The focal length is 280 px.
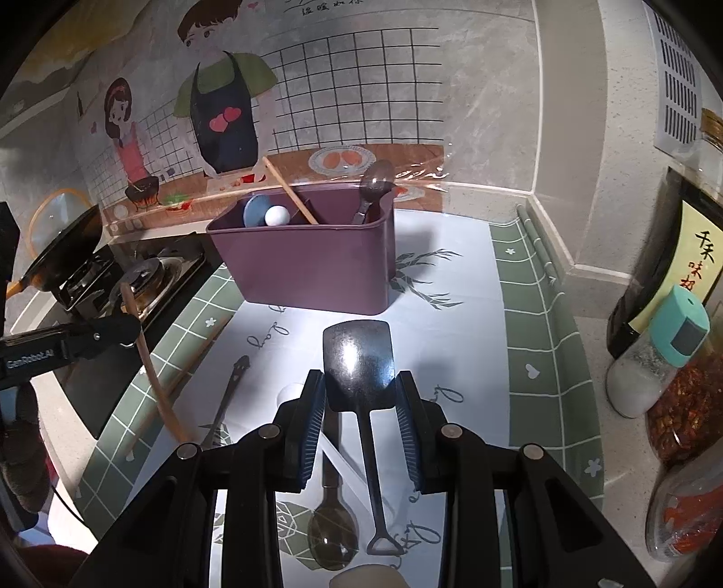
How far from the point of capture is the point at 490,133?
0.314m

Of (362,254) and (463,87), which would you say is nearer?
(362,254)

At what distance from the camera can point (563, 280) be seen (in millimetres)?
225

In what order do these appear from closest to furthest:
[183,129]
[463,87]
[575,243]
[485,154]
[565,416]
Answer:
[565,416] < [575,243] < [463,87] < [485,154] < [183,129]

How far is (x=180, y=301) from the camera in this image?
337 millimetres

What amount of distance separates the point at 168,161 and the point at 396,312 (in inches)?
25.21

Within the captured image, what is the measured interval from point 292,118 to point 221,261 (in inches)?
10.38

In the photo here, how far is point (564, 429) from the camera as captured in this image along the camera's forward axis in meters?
0.161

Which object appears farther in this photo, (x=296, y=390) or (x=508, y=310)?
(x=508, y=310)

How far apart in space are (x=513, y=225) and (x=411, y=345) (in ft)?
0.913

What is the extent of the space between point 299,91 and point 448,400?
0.469 meters

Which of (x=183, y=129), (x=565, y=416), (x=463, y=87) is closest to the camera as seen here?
(x=565, y=416)

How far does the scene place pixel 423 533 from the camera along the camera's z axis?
0.438 feet

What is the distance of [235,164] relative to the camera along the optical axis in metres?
0.460

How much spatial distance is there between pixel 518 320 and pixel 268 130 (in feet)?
1.573

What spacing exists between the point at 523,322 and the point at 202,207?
0.659m

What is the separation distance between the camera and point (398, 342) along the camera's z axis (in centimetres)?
25.4

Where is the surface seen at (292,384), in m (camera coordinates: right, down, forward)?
(-0.059, 0.067, 0.230)

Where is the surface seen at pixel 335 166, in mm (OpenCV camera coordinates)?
(-42, -237, 424)

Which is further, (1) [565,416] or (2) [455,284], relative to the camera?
(2) [455,284]

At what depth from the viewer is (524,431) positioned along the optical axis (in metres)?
0.172

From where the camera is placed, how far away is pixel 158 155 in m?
0.470

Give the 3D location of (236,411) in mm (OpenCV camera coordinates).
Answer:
(-109, 91, 216)
